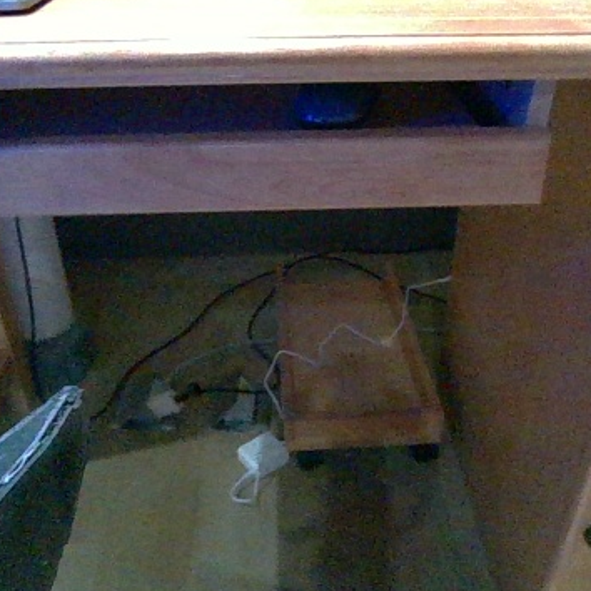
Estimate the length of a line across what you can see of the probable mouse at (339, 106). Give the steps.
Real size: about 4.7 cm
Opposite edges: (294, 106), (371, 106)
Size in the image = 371 - 294 = 77 px
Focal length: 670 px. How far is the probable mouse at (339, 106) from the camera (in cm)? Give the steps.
Distance from the camera = focal length * real size / size in the image = 670 * 4.7 / 77 = 40.9 cm
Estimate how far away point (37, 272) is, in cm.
119.7
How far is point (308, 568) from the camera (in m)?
0.949
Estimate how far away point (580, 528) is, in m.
0.632
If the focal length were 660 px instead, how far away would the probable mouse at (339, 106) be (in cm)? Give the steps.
Distance from the camera = focal length * real size / size in the image = 660 * 4.7 / 77 = 40.3 cm
